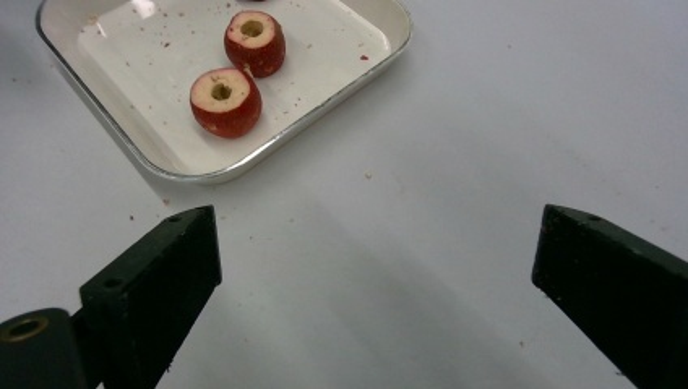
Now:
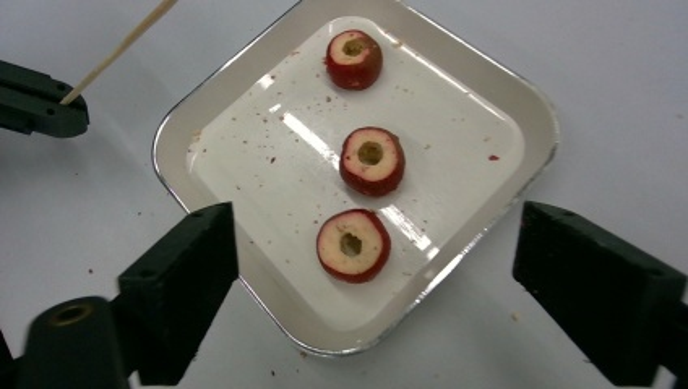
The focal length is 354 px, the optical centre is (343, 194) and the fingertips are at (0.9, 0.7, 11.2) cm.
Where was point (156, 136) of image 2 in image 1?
[45, 2]
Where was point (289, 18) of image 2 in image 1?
out of view
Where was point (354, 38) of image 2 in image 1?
out of view
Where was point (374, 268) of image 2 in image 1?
[239, 110]
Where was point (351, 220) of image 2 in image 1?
[224, 73]
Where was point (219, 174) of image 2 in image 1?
[111, 52]
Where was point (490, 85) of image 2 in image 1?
[367, 3]
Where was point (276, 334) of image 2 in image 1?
[142, 185]
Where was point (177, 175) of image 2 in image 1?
[66, 48]
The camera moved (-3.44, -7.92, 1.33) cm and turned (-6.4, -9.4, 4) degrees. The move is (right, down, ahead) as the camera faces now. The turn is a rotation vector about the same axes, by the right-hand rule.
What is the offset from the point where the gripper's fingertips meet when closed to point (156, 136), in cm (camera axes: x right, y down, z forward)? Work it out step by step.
In image 1: (45, 2)
Lens distortion: small
Without the rotation = (45, 2) rotated by (6.4, 9.4, -4) degrees = (106, -7)
Shift in y = -7 - 136 = -143 px
Pixels from centre = -7 - 194 = -201 px
Depth = (focal length × move down - pixels from centre × move ahead) / shift = (354 × (-7.92) - (-201) × 1.33) / (-143) = (-2803.68 - (-267.33)) / (-143) = -2536.35 / (-143) = 17.7 cm
Right of the camera = (x - centre x) × depth / focal length = (156 - 343) × 17.7 / 354 = -9.3 cm
Down from the camera = (y - centre y) × depth / focal length = (136 - 194) × 17.7 / 354 = -2.9 cm
From the fingertips = (right, down, depth) - fingertips = (-9.3, -2.9, 17.7) - (0.9, 0.7, 11.2) = (-10.2, -3.6, 6.5) cm
Between the fingers? no
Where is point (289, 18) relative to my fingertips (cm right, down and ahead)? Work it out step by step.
In image 1: out of view, so can't triangulate
Depth by eye ≈ 19.2 cm
Right of the camera = (x - centre x) × depth / focal length = (289 - 343) × 19.2 / 354 = -2.9 cm
Down from the camera = (y - centre y) × depth / focal length = (18 - 194) × 19.2 / 354 = -9.5 cm
From the fingertips = (right, down, depth) - fingertips = (-2.9, -9.5, 19.2) - (0.9, 0.7, 11.2) = (-3.8, -10.2, 8.0) cm
Between the fingers? no
